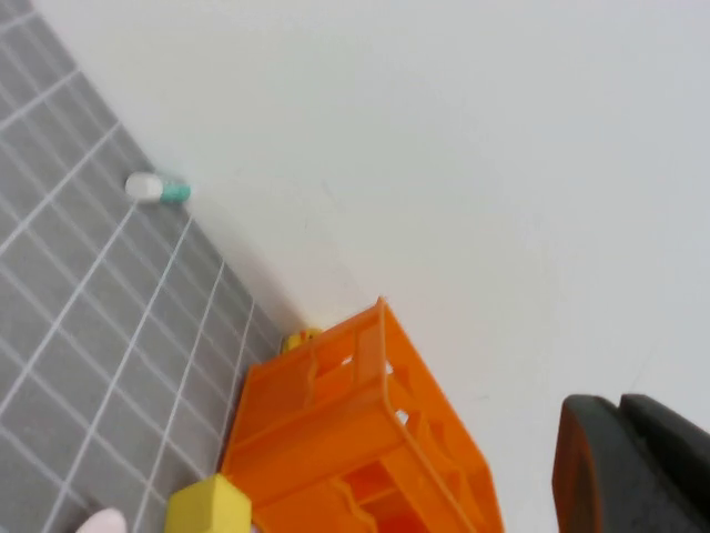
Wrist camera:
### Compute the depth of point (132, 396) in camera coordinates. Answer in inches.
15.5

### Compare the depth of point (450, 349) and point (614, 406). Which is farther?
point (450, 349)

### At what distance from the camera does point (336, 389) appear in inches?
17.6

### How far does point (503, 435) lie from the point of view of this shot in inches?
27.6

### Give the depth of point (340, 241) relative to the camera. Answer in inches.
23.2

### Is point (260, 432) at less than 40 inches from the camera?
yes

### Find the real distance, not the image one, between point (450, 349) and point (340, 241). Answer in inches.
6.2

